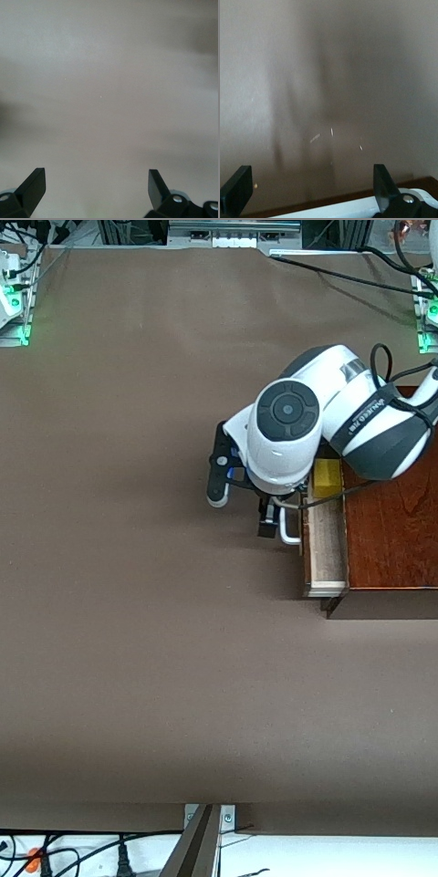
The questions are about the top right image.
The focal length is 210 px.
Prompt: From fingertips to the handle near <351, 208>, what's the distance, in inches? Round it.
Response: 2 inches

